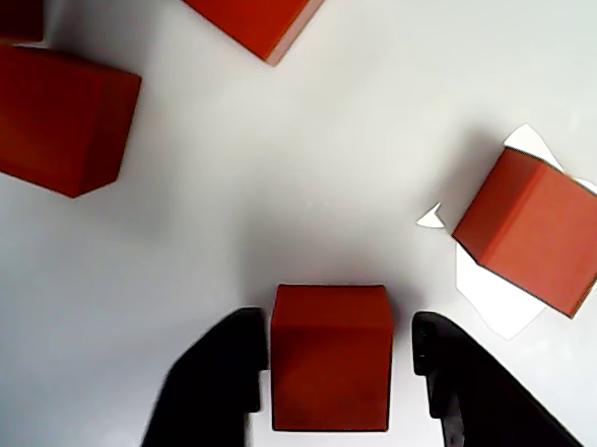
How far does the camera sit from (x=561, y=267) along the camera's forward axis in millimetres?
86

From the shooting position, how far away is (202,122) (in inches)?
4.11

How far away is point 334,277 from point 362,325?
19mm

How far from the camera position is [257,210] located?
0.11 meters

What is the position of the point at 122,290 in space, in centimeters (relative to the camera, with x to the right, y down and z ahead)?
(-3.7, 1.4, 11.0)

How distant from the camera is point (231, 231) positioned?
0.353 ft

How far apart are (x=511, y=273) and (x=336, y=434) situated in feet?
0.18

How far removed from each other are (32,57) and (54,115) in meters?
0.01

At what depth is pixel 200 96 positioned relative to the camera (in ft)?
0.34

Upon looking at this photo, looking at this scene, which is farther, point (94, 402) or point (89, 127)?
point (94, 402)

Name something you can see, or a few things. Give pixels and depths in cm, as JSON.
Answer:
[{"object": "neighbour", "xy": [538, 231], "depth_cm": 8.6}, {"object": "cube", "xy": [331, 355], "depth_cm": 9.2}]

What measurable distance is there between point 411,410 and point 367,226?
0.04 m

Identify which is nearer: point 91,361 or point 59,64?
point 59,64

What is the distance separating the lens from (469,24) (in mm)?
101

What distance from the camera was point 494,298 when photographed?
109 millimetres

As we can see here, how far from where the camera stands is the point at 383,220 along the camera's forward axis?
0.350 ft

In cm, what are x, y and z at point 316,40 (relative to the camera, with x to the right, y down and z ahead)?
(0.3, -3.5, 10.2)
